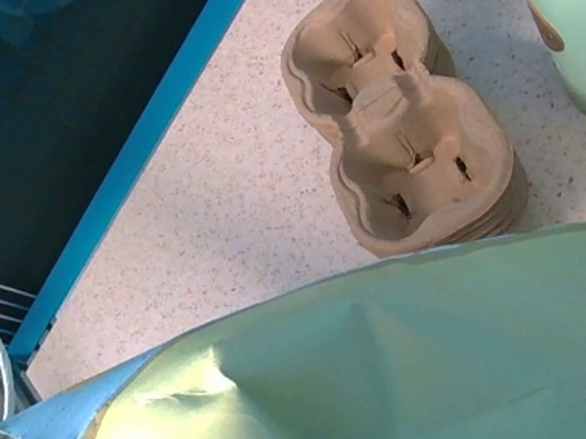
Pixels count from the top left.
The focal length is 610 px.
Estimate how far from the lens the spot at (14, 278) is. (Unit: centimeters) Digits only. 73.2
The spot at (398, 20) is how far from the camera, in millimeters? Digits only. 425
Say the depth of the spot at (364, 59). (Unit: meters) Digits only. 0.470
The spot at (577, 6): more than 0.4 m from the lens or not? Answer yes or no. no
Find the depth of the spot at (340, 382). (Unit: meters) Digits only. 0.105
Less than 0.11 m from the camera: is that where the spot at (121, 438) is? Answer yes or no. yes
